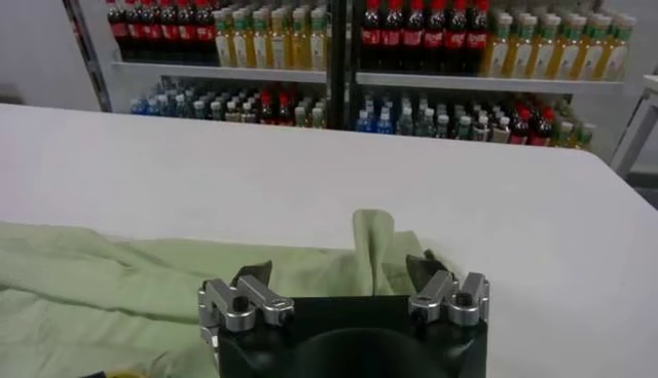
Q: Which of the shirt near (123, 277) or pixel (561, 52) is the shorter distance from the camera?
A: The shirt near (123, 277)
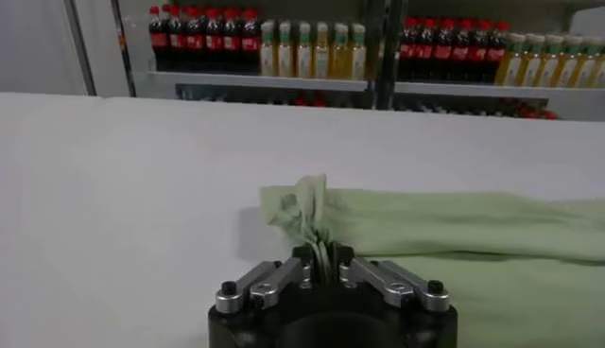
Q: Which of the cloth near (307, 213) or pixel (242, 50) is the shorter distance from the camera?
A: The cloth near (307, 213)
